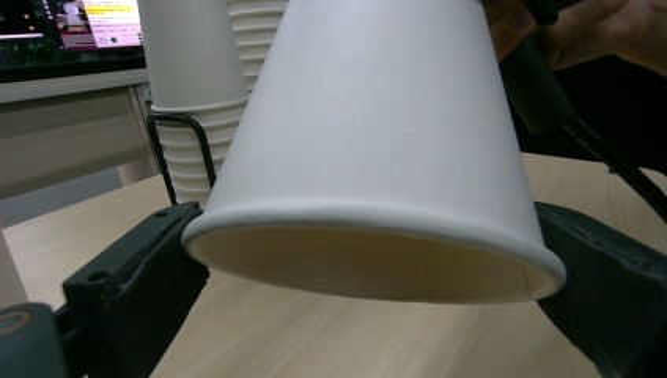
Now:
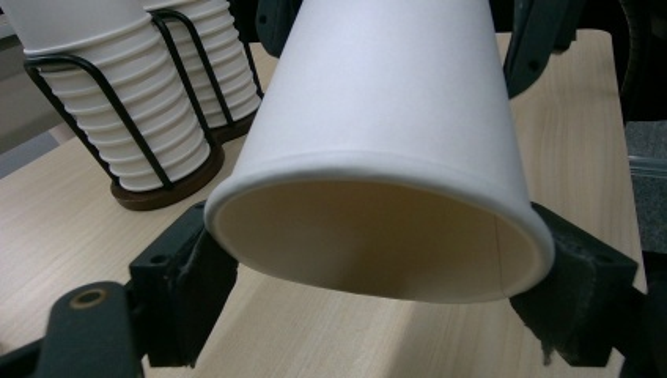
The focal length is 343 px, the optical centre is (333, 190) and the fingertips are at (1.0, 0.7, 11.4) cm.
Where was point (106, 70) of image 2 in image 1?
[209, 131]
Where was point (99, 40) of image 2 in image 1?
[212, 108]
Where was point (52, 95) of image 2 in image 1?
[158, 143]
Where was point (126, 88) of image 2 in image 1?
[219, 149]
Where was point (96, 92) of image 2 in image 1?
[195, 147]
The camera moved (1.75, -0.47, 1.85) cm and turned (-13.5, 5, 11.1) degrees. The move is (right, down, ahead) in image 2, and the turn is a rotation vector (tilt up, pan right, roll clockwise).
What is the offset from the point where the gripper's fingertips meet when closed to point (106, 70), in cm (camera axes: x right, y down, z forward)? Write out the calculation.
In image 1: (209, 131)
Lens distortion: small
Without the rotation = (209, 131) rotated by (13.5, -5, -11.1) degrees = (146, 71)
Disparity in x = 146 − 106 = 40 px
Pixels from centre = 146 − 333 = -187 px
Depth = (focal length × move right − pixels from centre × move ahead) / disparity = (343 × 1.75 − (-187) × 1.85) / 40 = (600.25 − (-345.95)) / 40 = 946.2 / 40 = 23.7 cm
Right of the camera ≈ -15.9 cm
Down from the camera ≈ -8.4 cm
From the fingertips = (right, down, depth) − fingertips = (-15.9, -8.4, 23.7) − (1.0, 0.7, 11.4) = (-16.9, -9.1, 12.3) cm
If I closed now, would that point be between the fingertips? no
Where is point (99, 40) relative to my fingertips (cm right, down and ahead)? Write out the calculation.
In image 1: (212, 108)
Lens distortion: small
Without the rotation = (212, 108) rotated by (13.5, -5, -11.1) degrees = (141, 43)
Disparity in x = 141 − 99 = 42 px
Pixels from centre = 141 − 333 = -192 px
Depth = (focal length × move right − pixels from centre × move ahead) / disparity = (343 × 1.75 − (-192) × 1.85) / 42 = (600.25 − (-355.2)) / 42 = 955.45 / 42 = 22.7 cm
Right of the camera ≈ -15.7 cm
Down from the camera ≈ -10.0 cm
From the fingertips = (right, down, depth) − fingertips = (-15.7, -10.0, 22.7) − (1.0, 0.7, 11.4) = (-16.7, -10.7, 11.3) cm
If I closed now, would that point be between the fingertips? no
